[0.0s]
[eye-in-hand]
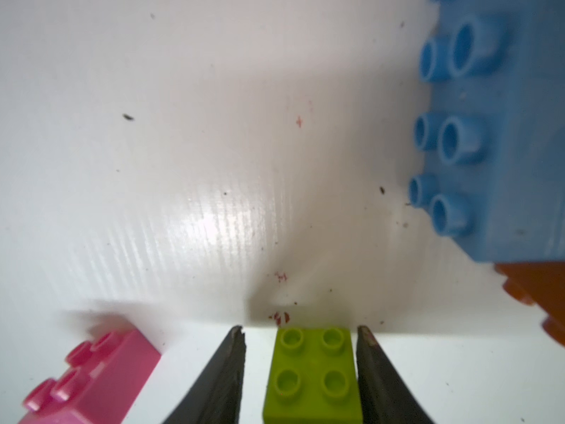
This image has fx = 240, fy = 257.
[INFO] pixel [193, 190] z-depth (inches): 3
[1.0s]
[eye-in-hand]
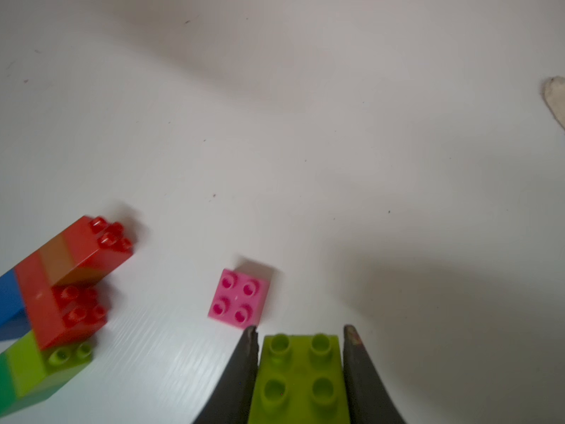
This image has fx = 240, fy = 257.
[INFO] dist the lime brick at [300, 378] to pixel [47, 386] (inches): 8
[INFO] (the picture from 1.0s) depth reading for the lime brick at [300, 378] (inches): 3
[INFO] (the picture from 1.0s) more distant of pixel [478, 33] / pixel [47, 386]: pixel [478, 33]
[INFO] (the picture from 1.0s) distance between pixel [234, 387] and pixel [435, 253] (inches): 7
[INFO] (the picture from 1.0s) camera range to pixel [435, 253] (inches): 7
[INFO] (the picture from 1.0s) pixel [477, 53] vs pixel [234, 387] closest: pixel [234, 387]
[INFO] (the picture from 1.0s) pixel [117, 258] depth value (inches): 8
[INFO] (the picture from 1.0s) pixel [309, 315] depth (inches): 7
